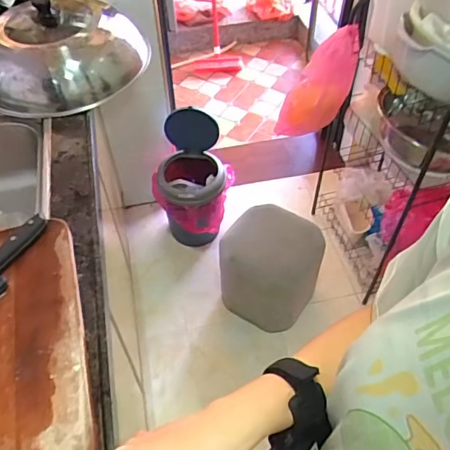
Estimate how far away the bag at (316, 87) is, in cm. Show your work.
Edge pixels: (357, 24), (290, 136)
Actual size ~ 39.7 cm
Size in pixels = sqrt((357 - 290)**2 + (136 - 24)**2) = 131 px
Focal length ~ 480 px
Depth = focal length * actual size / size in pixels = 480 * 39.7 / 131 = 145.5 cm
